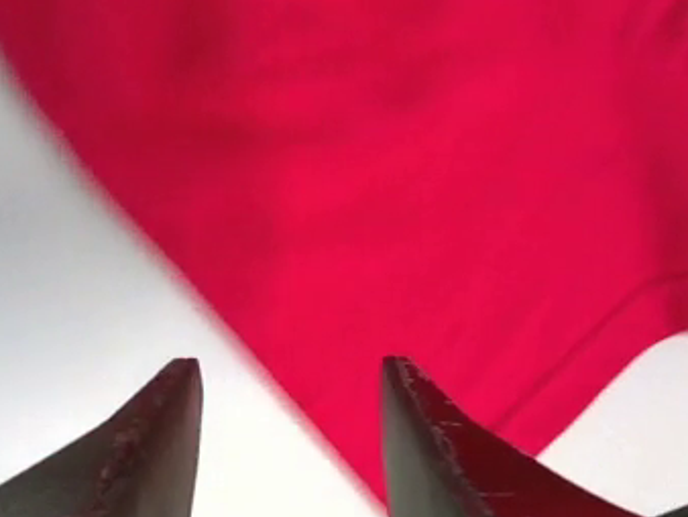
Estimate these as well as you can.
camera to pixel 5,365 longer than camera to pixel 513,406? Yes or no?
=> no
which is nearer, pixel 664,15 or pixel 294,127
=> pixel 294,127
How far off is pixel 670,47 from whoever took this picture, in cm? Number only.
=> 24.0
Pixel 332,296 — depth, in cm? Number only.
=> 21.6
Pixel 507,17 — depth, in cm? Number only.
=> 21.4
